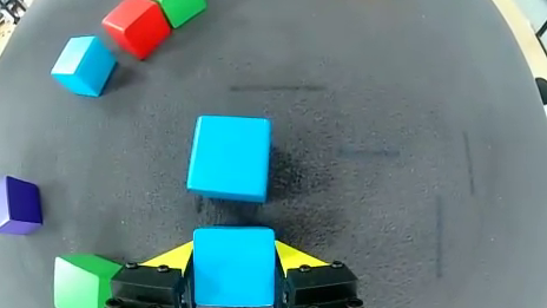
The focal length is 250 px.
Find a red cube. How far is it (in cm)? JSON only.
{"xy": [137, 24], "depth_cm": 12.8}
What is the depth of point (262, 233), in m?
0.085
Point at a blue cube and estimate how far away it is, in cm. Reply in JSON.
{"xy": [229, 168], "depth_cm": 9.2}
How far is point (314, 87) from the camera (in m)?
0.131
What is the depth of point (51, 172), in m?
0.134
